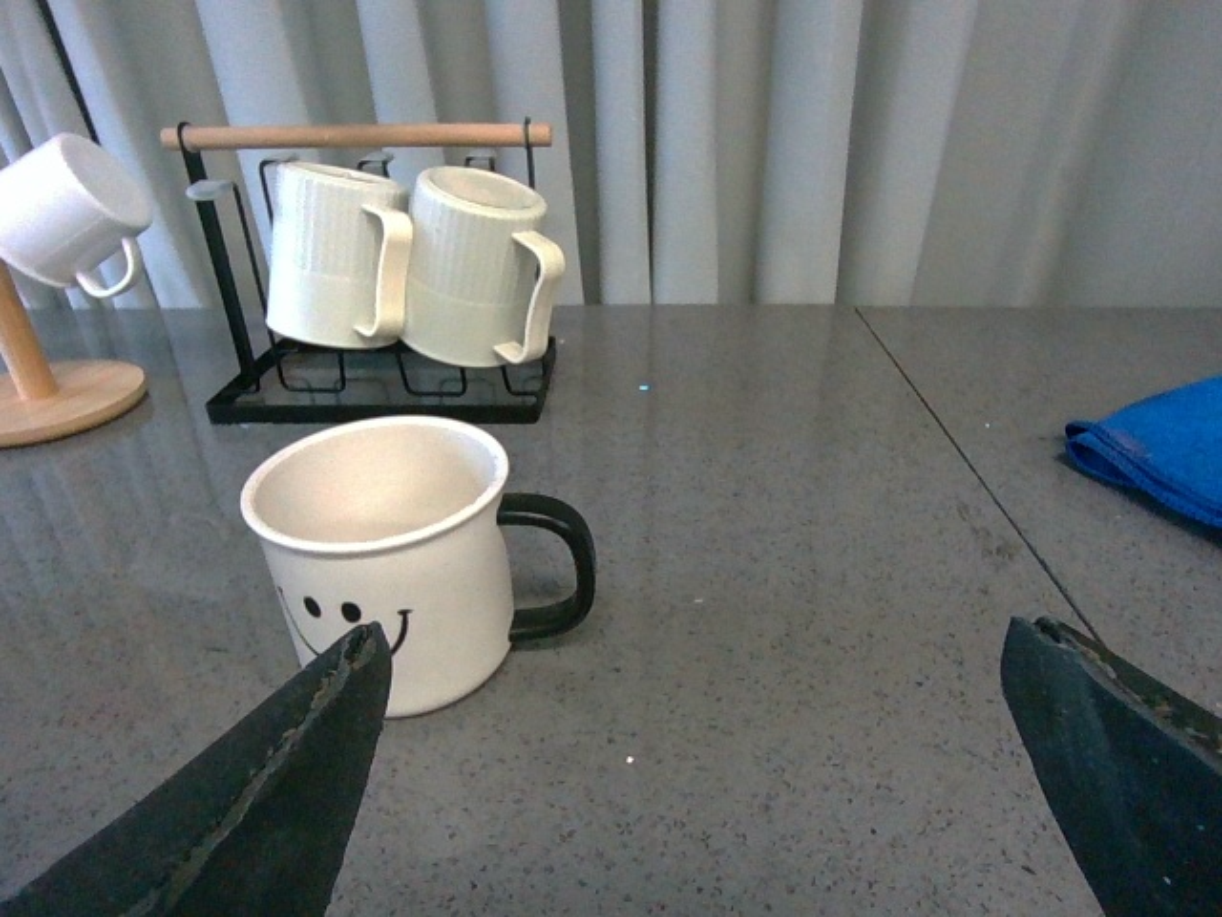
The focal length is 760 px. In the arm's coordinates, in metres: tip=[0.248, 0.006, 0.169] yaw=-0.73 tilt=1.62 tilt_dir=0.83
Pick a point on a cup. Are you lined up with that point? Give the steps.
Cup: pixel (375, 516)
Spot straight below the gripper: below the image
Error right in the image ~ -0.108 m
Error up in the image ~ 0.190 m
Image right, in the arm's axes = (cos(yaw), sin(yaw)) = (cos(-0.73), sin(-0.73)) = (0.745, -0.667)
Image up, in the arm's axes = (-sin(yaw), cos(yaw)) = (0.667, 0.745)
Move = error right * image right + error up * image up = -0.108 * (0.745, -0.667) + 0.190 * (0.667, 0.745) = (0.046, 0.214) m
Goal = tip + move = (0.248, 0.006) + (0.046, 0.214) = (0.294, 0.220) m
Distance to move = sqrt(0.046**2 + 0.214**2) = 0.219 m
Lined up (within 0.02 m)? 0.219 >= 0.02, so no
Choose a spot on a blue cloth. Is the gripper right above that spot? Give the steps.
Blue cloth: pixel (1156, 447)
Spot straight below the gripper: below the image
Error right in the image ~ 0.278 m
Error up in the image ~ 0.281 m
Image right, in the arm's axes = (cos(yaw), sin(yaw)) = (cos(-0.73), sin(-0.73)) = (0.745, -0.667)
Image up, in the arm's axes = (-sin(yaw), cos(yaw)) = (0.667, 0.745)
Move = error right * image right + error up * image up = 0.278 * (0.745, -0.667) + 0.281 * (0.667, 0.745) = (0.395, 0.024) m
Goal = tip + move = (0.248, 0.006) + (0.395, 0.024) = (0.643, 0.030) m
Distance to move = sqrt(0.395**2 + 0.024**2) = 0.396 m
Lined up (within 0.02 m)? 0.396 >= 0.02, so no
